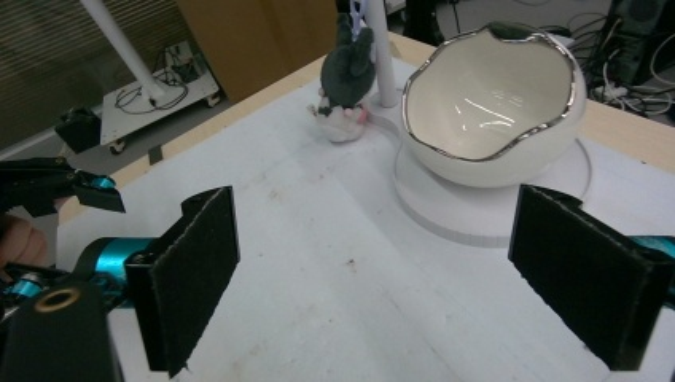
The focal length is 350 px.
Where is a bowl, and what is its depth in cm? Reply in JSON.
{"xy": [497, 104], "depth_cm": 31.8}
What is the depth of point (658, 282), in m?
0.061
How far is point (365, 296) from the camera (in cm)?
26.8
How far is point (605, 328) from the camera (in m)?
0.070
